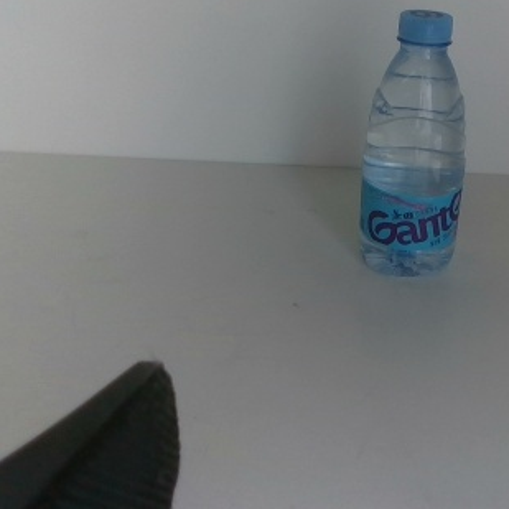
Give the depth of the blue cap relative to the camera.
458 mm
Does the bottle fit in 100 mm of space side to side?
yep
Along its longest axis, how long is the bottle?
171 mm
What distance is the bottle from the camera at?
468 mm
